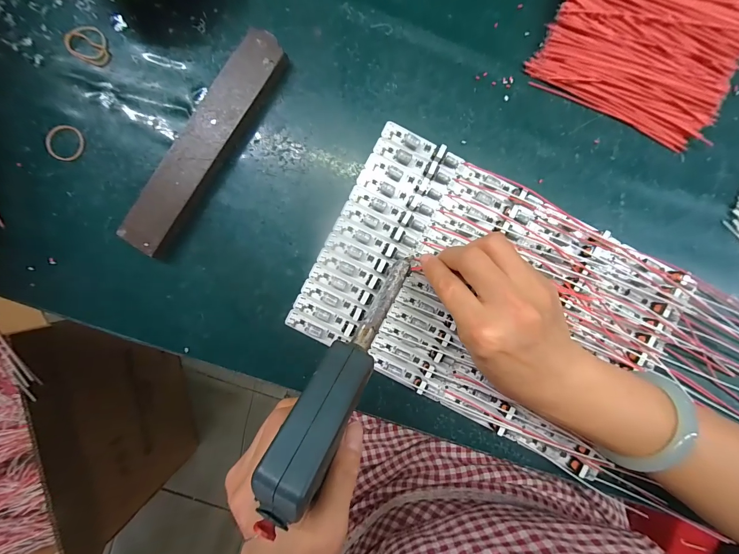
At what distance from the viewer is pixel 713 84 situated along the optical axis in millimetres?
248

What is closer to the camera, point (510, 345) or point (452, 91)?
point (510, 345)

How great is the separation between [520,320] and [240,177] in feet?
0.787

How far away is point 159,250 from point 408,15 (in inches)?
11.15

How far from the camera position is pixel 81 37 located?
257mm

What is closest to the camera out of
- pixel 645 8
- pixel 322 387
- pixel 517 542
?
pixel 322 387

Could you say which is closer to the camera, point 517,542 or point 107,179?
point 517,542

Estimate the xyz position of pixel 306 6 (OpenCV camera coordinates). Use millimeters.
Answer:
(-53, -227, 262)

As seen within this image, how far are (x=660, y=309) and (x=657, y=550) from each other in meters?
0.169

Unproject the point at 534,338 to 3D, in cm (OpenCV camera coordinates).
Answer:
(9.8, 3.6, 18.7)

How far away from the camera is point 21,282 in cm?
25.9

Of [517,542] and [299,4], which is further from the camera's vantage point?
[299,4]

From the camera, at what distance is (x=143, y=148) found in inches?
10.30

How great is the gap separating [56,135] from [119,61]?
8.0 centimetres

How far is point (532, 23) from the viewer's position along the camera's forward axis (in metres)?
0.261

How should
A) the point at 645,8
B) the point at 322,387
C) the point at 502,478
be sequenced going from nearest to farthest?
the point at 322,387 → the point at 645,8 → the point at 502,478

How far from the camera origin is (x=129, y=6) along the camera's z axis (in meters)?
0.260

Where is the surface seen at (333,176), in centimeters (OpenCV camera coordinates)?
(-3.1, -8.5, 26.4)

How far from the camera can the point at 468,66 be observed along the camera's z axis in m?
0.261

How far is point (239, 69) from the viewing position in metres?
0.247

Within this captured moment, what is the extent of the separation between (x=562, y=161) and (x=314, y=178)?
0.691ft

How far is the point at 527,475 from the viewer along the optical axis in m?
0.320

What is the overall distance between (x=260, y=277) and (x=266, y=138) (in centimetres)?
11.7
